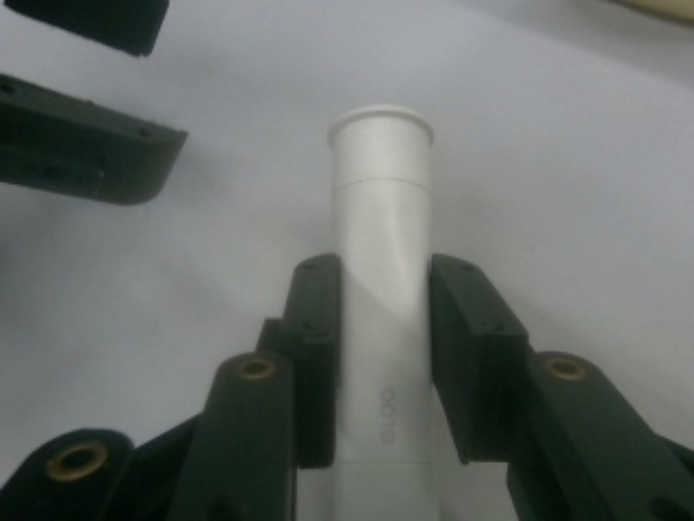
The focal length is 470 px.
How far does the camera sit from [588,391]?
6.5cm

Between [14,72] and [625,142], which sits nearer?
[625,142]

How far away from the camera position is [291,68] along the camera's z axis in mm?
203

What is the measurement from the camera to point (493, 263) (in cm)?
14.2

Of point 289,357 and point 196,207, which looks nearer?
point 289,357

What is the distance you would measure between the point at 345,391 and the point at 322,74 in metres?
0.154

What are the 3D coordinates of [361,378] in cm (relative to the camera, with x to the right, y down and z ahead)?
(0.2, 2.1, 8.2)

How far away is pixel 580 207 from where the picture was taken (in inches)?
5.86

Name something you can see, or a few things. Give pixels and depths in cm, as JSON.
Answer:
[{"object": "white glue stick", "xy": [382, 250], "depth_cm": 8.6}]

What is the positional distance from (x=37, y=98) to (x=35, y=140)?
1.0 cm

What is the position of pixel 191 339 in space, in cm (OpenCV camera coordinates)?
(-4.7, 2.4, 14.1)

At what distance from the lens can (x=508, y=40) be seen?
19.6cm

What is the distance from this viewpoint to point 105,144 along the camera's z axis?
0.101 m

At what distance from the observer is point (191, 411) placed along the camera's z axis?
0.420ft

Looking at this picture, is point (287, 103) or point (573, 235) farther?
point (287, 103)

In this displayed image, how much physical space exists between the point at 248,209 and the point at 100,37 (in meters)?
0.074

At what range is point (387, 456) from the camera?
8.1 cm

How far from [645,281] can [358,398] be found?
9.9cm
